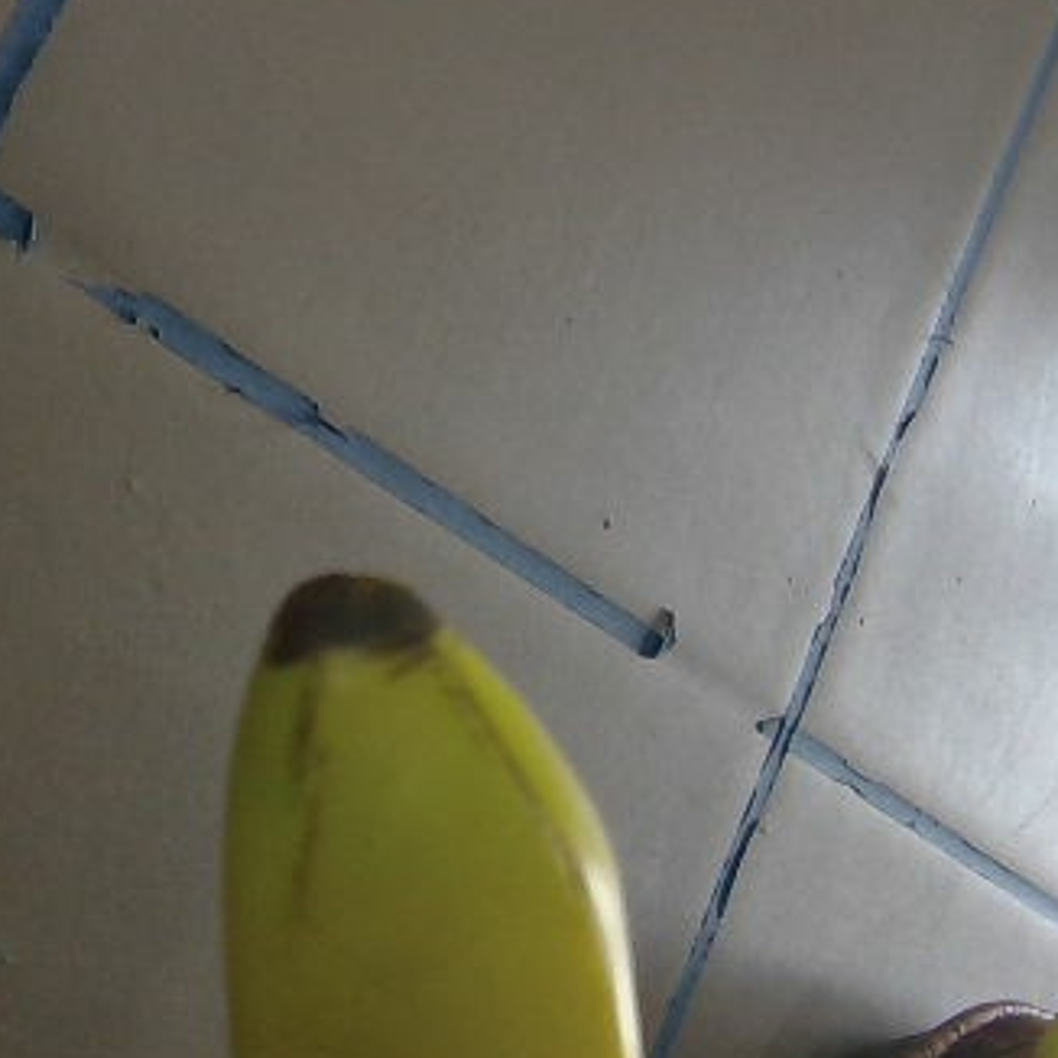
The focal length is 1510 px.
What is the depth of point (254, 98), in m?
0.406
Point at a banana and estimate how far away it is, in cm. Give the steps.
Pixel: (433, 1023)
Edges: (227, 935), (621, 904)
Span in pixels = √((621 − 227)² + (935 − 904)²) = 395 px
Actual span ≈ 3.5 cm
Distance from the camera = focal length × actual span / span in pixels = 1510 × 3.5 / 395 = 13.4 cm
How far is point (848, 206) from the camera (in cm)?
57.4
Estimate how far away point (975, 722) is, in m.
0.682
